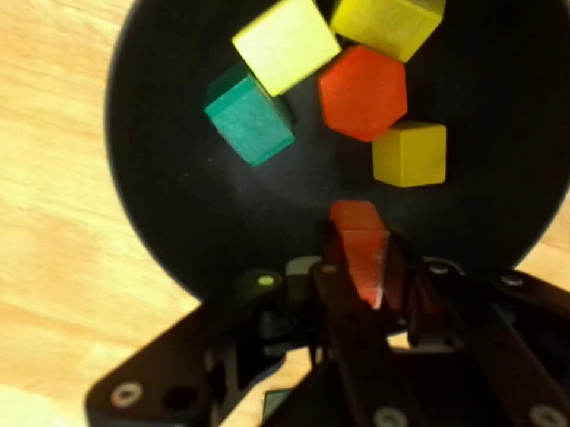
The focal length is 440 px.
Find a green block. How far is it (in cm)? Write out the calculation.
Location: (251, 121)
Endpoints: (225, 91), (275, 154)
Apparent size = sqrt((275 - 225)^2 + (154 - 91)^2) = 80 px
Real size: about 3.3 cm
Depth = focal length * real size / apparent size = 440 * 3.3 / 80 = 18.1 cm
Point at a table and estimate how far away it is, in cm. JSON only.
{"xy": [29, 190], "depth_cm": 24.0}
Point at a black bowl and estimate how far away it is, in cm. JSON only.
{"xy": [159, 196], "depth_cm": 18.6}
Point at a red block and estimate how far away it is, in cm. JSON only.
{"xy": [360, 222], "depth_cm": 16.2}
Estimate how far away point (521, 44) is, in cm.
15.1
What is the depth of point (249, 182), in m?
0.23
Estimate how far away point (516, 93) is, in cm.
16.3
